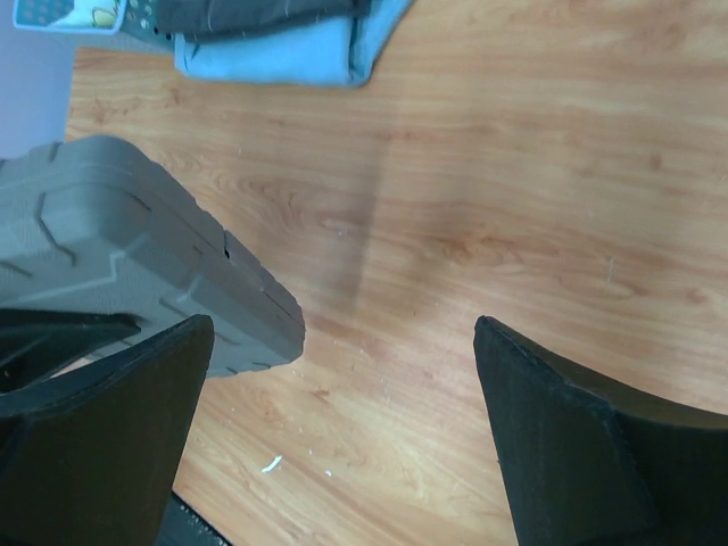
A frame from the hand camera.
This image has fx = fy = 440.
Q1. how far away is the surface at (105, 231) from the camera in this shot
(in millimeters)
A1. 152 millimeters

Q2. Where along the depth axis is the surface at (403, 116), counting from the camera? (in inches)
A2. 14.4 inches

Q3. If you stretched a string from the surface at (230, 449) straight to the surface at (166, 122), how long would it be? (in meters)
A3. 0.399 meters

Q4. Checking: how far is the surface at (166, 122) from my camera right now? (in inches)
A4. 21.6 inches

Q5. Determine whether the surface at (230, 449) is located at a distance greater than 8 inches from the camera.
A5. yes

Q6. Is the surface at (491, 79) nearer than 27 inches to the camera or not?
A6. yes

